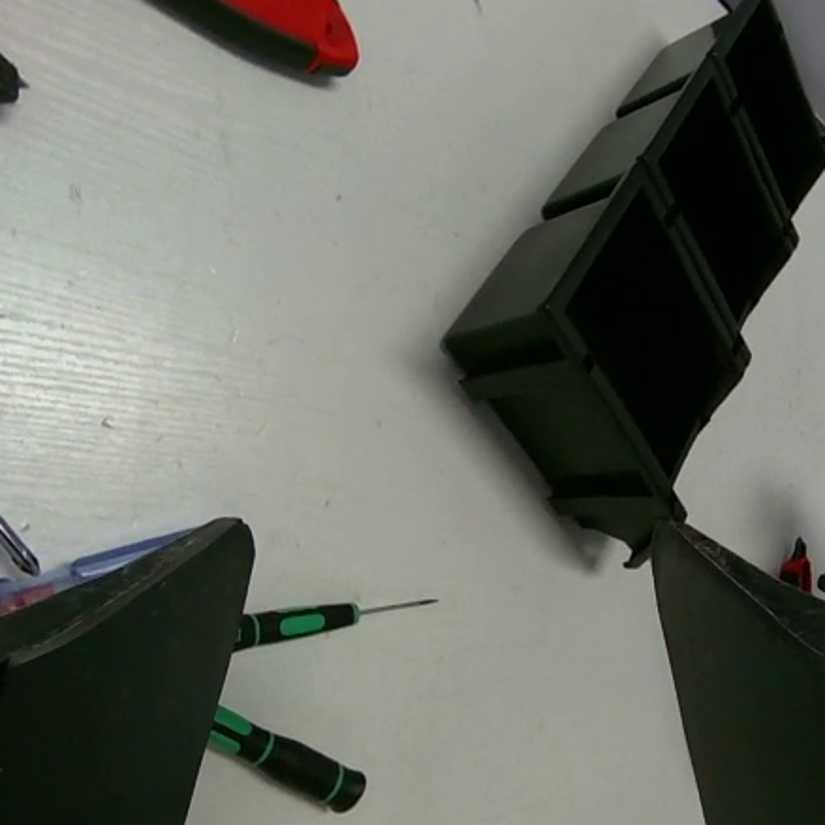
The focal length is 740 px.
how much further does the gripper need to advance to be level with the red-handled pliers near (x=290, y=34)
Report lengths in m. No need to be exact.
0.24
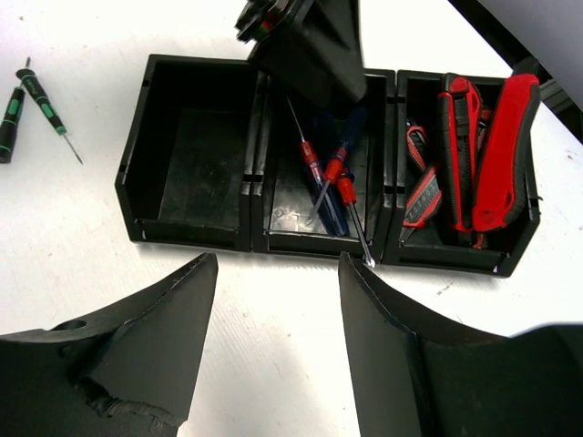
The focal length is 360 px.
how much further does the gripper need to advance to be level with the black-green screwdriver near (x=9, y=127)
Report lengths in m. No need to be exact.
0.26
